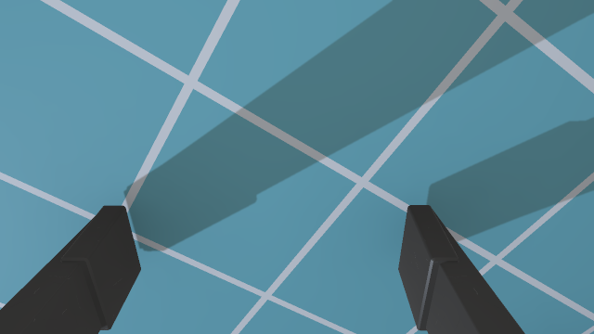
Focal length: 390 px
point x=267, y=261 distance to camera (inches) ... 5.2
sensor-to-point x=368, y=255 distance (inches) ... 5.1
Distance (point x=251, y=303, point x=267, y=261) (inches) ... 0.8
point x=251, y=303 depth (inches) ... 5.6
sensor-to-point x=284, y=302 distance (inches) ... 5.5
point x=590, y=222 range from camera (inches) ... 4.9
sensor-to-point x=71, y=87 distance (inches) ... 4.0
point x=301, y=277 depth (inches) ... 5.3
